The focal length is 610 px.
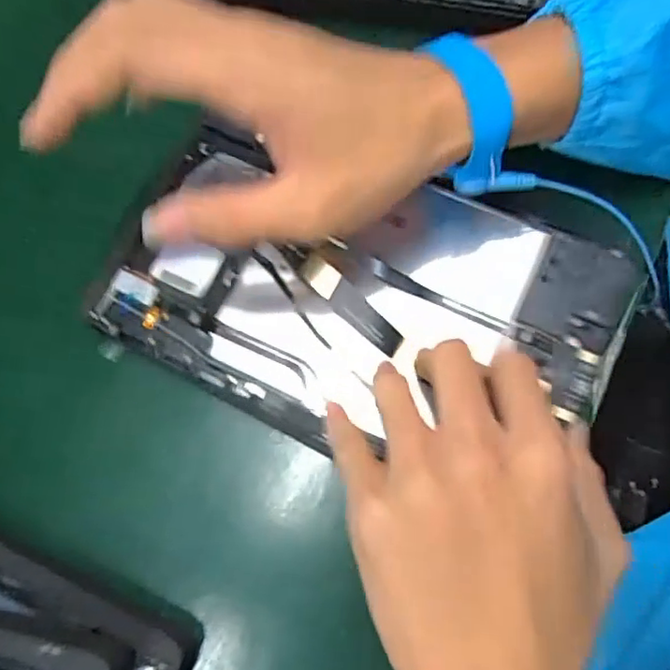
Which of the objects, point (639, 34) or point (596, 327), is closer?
point (639, 34)

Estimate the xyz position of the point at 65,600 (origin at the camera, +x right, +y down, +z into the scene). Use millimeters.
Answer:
(-123, 120, 278)

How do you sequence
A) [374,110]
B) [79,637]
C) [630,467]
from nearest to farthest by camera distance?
[374,110] → [79,637] → [630,467]

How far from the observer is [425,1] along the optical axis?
34.7cm

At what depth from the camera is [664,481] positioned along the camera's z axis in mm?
419

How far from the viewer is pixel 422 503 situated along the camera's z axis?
0.713 ft

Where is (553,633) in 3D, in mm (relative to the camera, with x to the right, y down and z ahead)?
(77, 105, 216)

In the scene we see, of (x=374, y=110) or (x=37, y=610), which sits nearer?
(x=374, y=110)

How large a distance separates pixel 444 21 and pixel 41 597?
364 millimetres

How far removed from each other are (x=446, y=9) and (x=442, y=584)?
0.995ft

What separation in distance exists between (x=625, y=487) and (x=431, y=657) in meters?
0.28

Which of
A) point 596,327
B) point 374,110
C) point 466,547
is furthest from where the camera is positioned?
point 596,327

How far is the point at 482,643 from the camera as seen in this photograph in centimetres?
20.7

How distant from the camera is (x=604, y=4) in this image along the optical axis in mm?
264

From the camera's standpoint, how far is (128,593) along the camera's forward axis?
0.29 m

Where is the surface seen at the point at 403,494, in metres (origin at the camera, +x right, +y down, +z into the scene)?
(0.025, 0.057, 0.220)

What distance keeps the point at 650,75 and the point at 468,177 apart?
0.09 metres

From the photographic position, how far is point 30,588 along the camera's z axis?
28.2 cm

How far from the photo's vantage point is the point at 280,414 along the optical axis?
30.4 centimetres

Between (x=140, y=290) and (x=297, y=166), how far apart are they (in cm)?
12.6

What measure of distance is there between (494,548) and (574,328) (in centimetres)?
13.4

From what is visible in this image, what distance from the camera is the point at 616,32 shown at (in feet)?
0.85

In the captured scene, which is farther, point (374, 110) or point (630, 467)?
point (630, 467)
